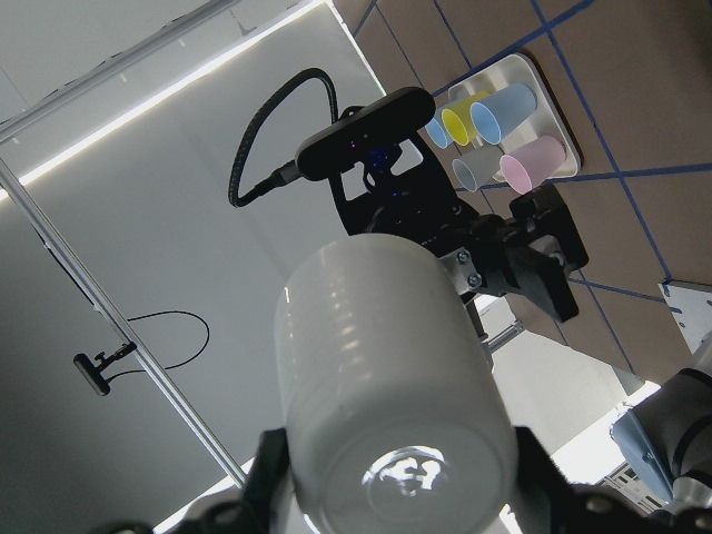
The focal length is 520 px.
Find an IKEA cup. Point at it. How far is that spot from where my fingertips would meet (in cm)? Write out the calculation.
Where the fingertips would meet: at (396, 453), depth ≈ 16.0 cm
IKEA cup: at (497, 114), depth ≈ 81.0 cm
Forward = object depth - fingertip depth = 81.0 - 16.0 = 65.0 cm
Right of the fingertips ≈ 20.7 cm
Down from the fingertips ≈ -29.7 cm
Distance = √(forward² + right² + down²) = √(65.0² + 20.7² + (-29.7)²) = 74.4 cm
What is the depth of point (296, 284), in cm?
17.0
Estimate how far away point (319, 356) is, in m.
0.134
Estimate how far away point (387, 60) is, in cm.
126.2
